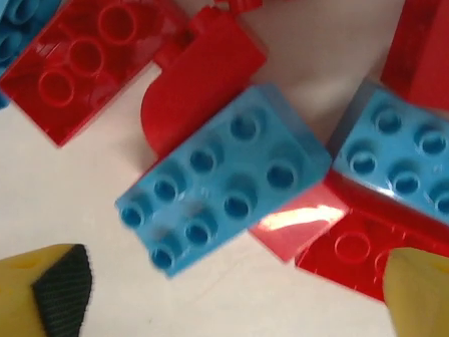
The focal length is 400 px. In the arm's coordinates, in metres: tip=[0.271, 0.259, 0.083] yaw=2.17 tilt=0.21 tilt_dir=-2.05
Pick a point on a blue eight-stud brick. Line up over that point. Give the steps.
Blue eight-stud brick: at (223, 190)
Where the gripper would land: (244, 221)
Offset right in the picture ≈ -0.005 m
Offset up in the picture ≈ 0.008 m
Picture right, in the arm's axes = (cos(yaw), sin(yaw)) = (cos(2.17), sin(2.17)) = (-0.564, 0.826)
Picture up, in the arm's axes = (-sin(yaw), cos(yaw)) = (-0.826, -0.564)
Move = offset right × picture right + offset up × picture up = -0.005 × (-0.564, 0.826) + 0.008 × (-0.826, -0.564) = (-0.004, -0.009) m
Target = tip + move = (0.271, 0.259) + (-0.004, -0.009) = (0.267, 0.250) m
Distance to move = √((-0.004)² + (-0.009)²) = 0.010 m
Lined up already (within 0.02 m)? 0.010 < 0.02, so yes
